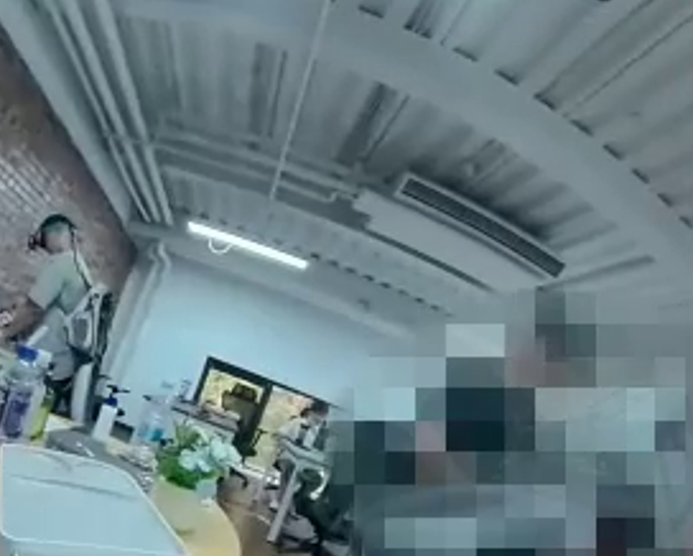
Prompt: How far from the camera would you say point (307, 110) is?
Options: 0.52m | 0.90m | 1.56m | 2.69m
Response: 2.69m

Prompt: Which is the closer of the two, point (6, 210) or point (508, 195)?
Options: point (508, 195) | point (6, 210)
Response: point (6, 210)

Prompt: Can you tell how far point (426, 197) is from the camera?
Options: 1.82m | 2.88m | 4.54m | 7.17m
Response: 2.88m

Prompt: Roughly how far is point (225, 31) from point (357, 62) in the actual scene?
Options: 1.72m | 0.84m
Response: 0.84m

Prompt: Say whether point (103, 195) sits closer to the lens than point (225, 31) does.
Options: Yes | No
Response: No

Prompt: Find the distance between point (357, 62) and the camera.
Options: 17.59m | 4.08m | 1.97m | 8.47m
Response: 1.97m

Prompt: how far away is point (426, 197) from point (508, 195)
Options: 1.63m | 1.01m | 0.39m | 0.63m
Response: 0.63m

